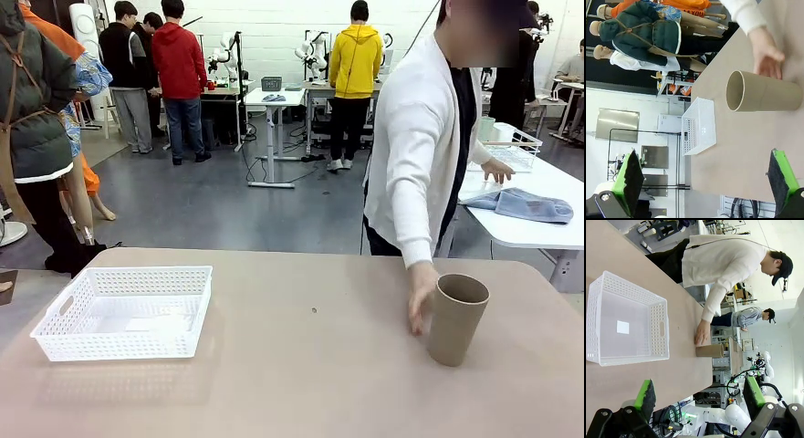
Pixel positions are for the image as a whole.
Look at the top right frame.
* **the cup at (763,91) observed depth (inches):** 18
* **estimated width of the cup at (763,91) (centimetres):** 7
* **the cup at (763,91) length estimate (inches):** 7
